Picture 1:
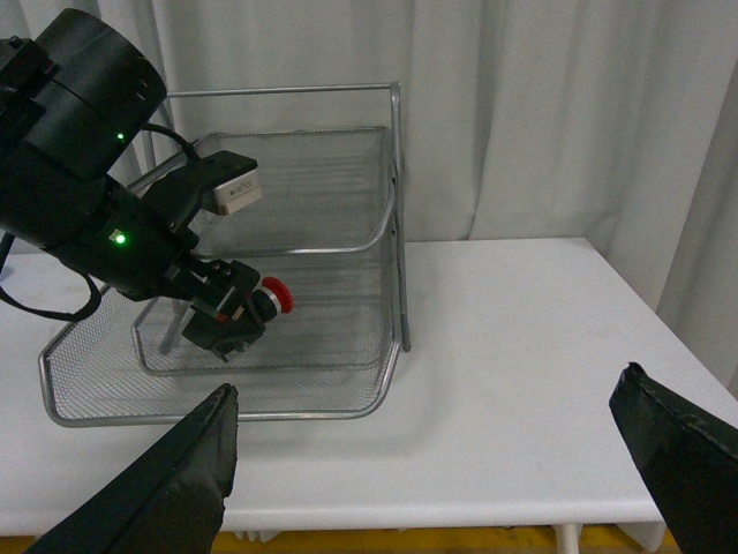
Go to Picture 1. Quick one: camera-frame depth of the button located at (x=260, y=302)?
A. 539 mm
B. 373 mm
B.
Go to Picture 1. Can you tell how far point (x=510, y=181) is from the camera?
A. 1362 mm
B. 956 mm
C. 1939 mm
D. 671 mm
D.
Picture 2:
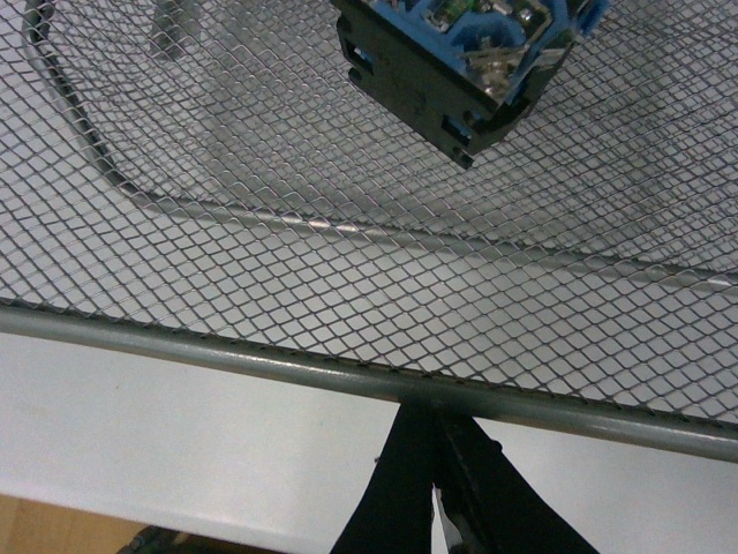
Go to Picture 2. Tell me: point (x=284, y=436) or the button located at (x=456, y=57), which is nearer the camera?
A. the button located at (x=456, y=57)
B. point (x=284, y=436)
A.
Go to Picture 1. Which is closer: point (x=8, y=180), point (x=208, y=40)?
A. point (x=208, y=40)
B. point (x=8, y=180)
B.
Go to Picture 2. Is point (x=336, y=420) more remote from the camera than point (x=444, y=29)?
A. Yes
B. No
A.
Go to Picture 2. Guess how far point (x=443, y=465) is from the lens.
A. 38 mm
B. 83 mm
B.
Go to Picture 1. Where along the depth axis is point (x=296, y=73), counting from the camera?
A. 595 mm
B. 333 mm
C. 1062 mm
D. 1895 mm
A.
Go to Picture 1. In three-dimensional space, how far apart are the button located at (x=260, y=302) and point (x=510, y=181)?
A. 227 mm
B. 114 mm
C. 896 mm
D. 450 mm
D.
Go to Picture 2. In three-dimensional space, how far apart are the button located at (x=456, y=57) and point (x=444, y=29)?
5 mm
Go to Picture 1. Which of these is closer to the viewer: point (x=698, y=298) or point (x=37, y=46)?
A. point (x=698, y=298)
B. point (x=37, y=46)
B.
